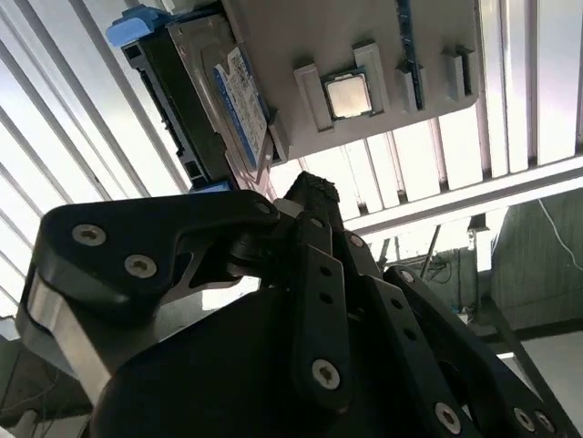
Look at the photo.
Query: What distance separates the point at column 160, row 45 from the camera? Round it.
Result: 14 centimeters
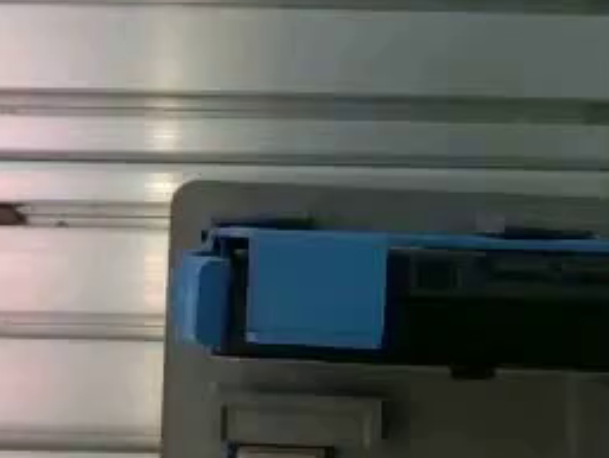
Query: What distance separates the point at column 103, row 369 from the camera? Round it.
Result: 34 centimeters
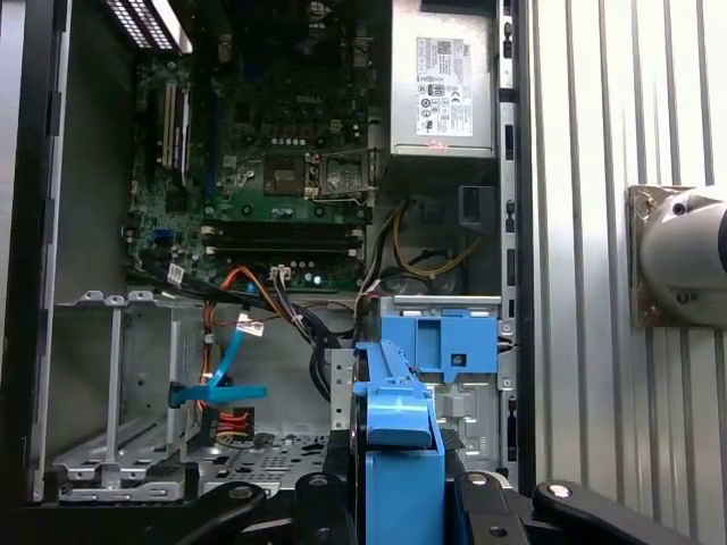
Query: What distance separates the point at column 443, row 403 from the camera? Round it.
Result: 32 centimeters
